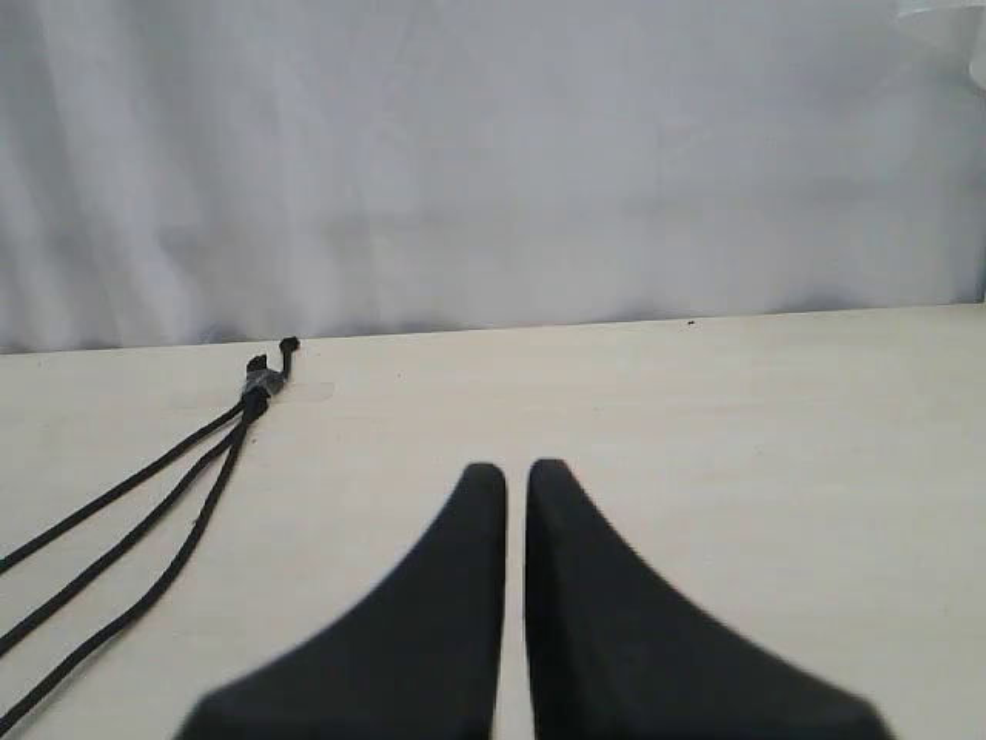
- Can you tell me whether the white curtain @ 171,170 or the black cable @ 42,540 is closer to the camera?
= black cable
